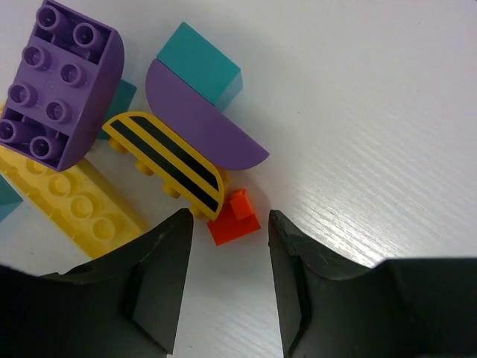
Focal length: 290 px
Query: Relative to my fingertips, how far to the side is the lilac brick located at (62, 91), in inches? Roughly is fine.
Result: From here, 3 inches to the left.
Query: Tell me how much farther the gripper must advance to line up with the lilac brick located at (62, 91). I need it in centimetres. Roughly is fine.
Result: Approx. 2 centimetres.
